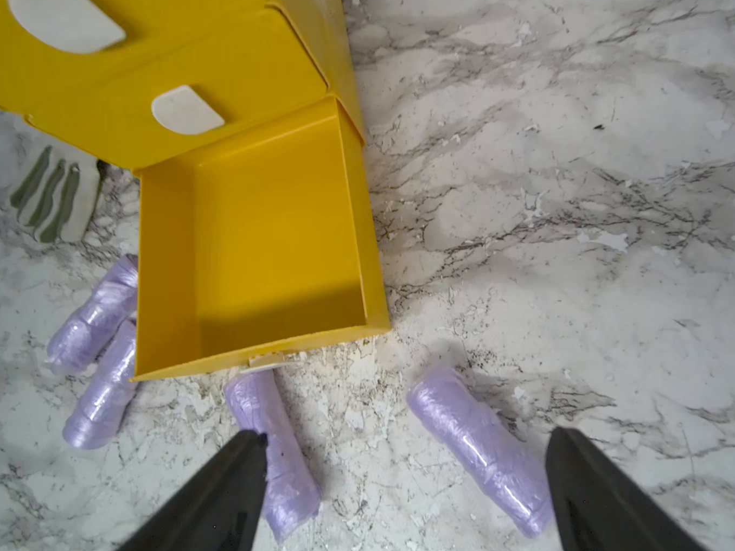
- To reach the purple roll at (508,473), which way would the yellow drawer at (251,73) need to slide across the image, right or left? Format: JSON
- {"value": "right"}
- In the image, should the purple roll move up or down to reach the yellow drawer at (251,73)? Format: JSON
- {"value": "up"}
